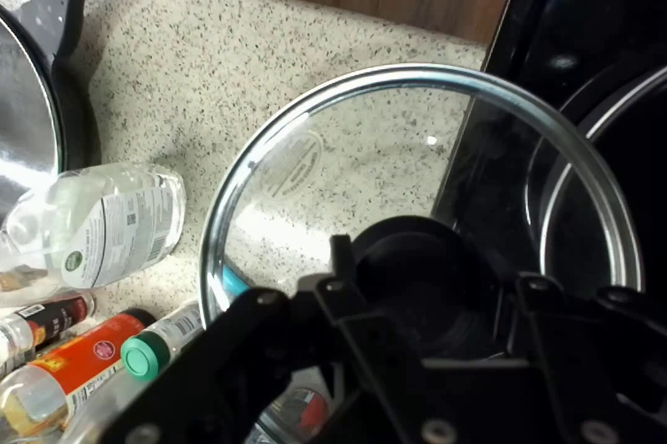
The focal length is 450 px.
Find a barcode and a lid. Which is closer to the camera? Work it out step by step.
Barcode: at (161, 239), depth ≈ 45.8 cm
Lid: at (144, 349), depth ≈ 38.8 cm
Comparison: 38.8 < 45.8
Closer to the camera: lid
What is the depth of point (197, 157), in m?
0.460
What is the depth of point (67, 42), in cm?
41.7
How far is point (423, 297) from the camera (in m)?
0.163
